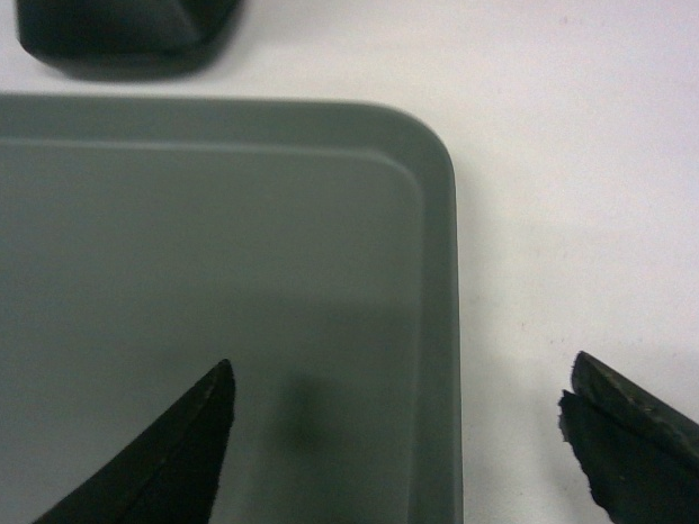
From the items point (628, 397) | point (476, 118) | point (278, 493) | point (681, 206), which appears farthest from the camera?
point (476, 118)

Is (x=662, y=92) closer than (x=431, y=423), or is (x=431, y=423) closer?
(x=431, y=423)

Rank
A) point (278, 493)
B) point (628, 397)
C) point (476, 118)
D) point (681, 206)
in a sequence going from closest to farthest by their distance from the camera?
point (628, 397) → point (278, 493) → point (681, 206) → point (476, 118)

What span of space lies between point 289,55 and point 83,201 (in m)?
0.111

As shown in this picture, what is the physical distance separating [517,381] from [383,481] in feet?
0.147

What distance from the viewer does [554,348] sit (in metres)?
0.126

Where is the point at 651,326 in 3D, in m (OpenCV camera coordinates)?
(0.087, 0.019, 0.128)

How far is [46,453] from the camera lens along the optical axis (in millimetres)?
116

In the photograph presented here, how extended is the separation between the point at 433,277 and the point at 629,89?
133 mm

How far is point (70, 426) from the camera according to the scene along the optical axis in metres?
0.120

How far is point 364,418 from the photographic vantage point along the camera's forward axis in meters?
0.115

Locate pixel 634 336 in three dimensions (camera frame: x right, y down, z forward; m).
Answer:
(0.081, 0.021, 0.126)

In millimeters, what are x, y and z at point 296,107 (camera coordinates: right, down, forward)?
(-19, -56, 162)

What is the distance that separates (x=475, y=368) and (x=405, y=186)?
0.067 metres

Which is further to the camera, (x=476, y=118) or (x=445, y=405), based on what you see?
(x=476, y=118)

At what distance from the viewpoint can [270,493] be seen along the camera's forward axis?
10.5cm

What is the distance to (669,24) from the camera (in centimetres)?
20.9

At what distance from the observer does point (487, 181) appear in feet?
0.532

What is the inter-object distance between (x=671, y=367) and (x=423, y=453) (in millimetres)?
74

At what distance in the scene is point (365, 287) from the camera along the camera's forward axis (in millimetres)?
137

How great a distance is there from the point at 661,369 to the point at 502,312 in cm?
4.4

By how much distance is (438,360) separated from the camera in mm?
115

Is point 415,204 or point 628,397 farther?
point 415,204
